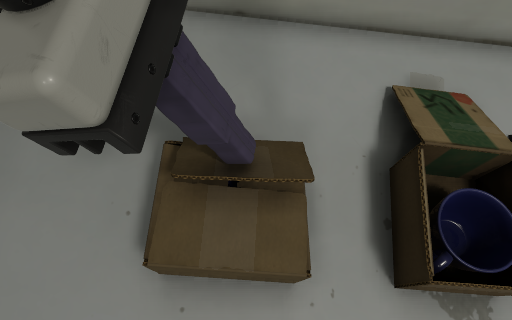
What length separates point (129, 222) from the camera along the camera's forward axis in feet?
1.268

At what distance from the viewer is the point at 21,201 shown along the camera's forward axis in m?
0.386

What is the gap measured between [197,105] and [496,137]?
35.5cm

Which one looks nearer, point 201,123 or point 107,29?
point 107,29

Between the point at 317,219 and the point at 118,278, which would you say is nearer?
the point at 118,278

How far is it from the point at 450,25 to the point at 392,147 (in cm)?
21.6

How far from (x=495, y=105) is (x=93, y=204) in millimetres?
538

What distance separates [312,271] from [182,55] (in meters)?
0.282

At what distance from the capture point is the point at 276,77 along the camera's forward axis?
47.7 centimetres

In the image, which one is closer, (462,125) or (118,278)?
(118,278)

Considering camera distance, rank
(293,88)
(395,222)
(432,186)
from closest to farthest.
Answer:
(395,222)
(432,186)
(293,88)

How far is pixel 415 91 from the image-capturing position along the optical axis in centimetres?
46.3

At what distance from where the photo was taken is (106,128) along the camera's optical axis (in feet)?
0.410

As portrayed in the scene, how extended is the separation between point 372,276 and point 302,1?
0.367 meters

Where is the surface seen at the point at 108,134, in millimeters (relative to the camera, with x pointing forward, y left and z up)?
(128, 54, 9)

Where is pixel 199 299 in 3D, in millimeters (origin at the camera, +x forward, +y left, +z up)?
(362, 58, -144)

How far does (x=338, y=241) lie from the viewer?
1.301 feet

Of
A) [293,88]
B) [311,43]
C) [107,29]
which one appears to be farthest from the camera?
[311,43]

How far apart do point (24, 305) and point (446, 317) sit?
1.424ft

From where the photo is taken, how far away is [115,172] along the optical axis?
16.04 inches

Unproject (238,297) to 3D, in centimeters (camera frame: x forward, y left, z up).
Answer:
(36.5, 1.8, -14.3)

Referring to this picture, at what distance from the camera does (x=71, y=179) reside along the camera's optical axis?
40.0 cm

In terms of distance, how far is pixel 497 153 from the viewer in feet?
1.210
